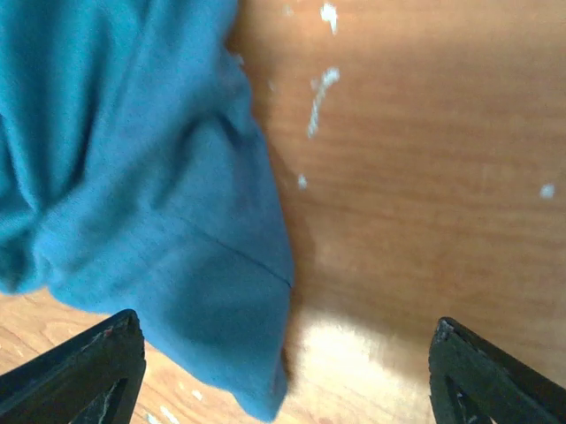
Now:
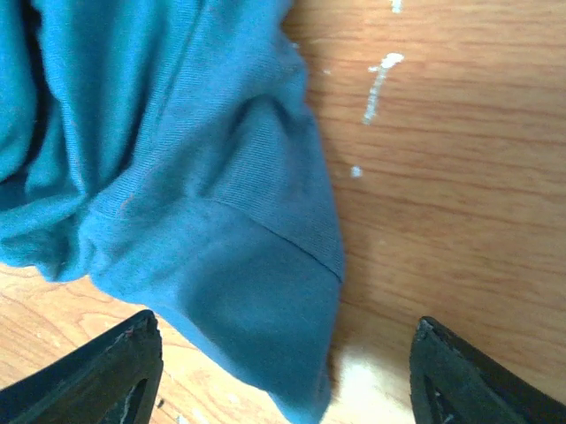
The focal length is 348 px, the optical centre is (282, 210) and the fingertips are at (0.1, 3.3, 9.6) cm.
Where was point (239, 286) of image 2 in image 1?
[195, 296]
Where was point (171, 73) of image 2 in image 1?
[118, 91]
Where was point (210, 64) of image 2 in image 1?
[156, 83]
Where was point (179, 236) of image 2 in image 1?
[137, 247]
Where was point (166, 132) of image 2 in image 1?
[116, 149]
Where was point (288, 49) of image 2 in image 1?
[232, 67]
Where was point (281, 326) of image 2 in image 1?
[237, 332]
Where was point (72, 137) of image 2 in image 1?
[19, 154]
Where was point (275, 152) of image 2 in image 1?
[223, 167]
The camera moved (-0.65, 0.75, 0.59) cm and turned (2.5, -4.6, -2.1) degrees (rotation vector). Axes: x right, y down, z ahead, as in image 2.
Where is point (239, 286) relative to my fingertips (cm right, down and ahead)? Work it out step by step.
Same point in image 1: (195, 296)
Lens distortion: small
With the camera's turn undone = (195, 296) rotated by (-2.5, 4.6, 2.1) degrees = (220, 308)
Disparity in y = 308 - 286 = 22 px
Pixels from centre = 308 - 210 = 98 px
Depth = (focal length * move down - pixels from centre * move ahead) / disparity = (348 * 0.75 - 98 * 0.59) / 22 = (261 - 57.82) / 22 = 203.18 / 22 = 9.2 cm
Right of the camera = (x - centre x) * depth / focal length = (239 - 282) * 9.2 / 348 = -1.1 cm
Down from the camera = (y - centre y) * depth / focal length = (286 - 210) * 9.2 / 348 = 2.0 cm
From the fingertips = (right, down, depth) - fingertips = (-1.1, 2.0, 9.2) - (0.1, 3.3, 9.6) = (-1.2, -1.3, -0.4) cm
Would the fingertips close on that exact spot? maybe
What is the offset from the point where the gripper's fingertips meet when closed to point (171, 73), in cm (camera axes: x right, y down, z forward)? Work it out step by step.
Same point in image 1: (118, 91)
Lens distortion: small
With the camera's turn undone = (118, 91) rotated by (-2.5, 4.6, 2.1) degrees = (157, 106)
Disparity in y = 106 - 73 = 33 px
Pixels from centre = 106 - 210 = -104 px
Depth = (focal length * move down - pixels from centre * move ahead) / disparity = (348 * 0.75 - (-104) * 0.59) / 33 = (261 - (-61.36)) / 33 = 322.36 / 33 = 9.8 cm
Right of the camera = (x - centre x) * depth / focal length = (171 - 282) * 9.8 / 348 = -3.1 cm
Down from the camera = (y - centre y) * depth / focal length = (73 - 210) * 9.8 / 348 = -3.9 cm
From the fingertips = (right, down, depth) - fingertips = (-3.1, -3.9, 9.8) - (0.1, 3.3, 9.6) = (-3.2, -7.2, 0.2) cm
Would the fingertips close on that exact spot? no
